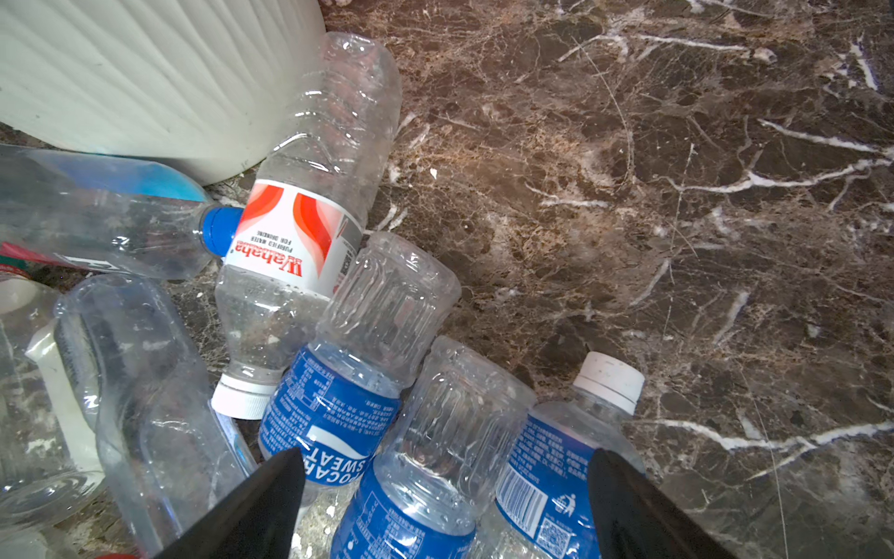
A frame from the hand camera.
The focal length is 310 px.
### Would a sideways shift to the camera's right take the gripper away from or toward the blue cap seen at (221,218)?
away from

### Moving the blue cap seen at (221,218) the greatest distance sideways to touch a side border, which border, right or left, would it touch?
right

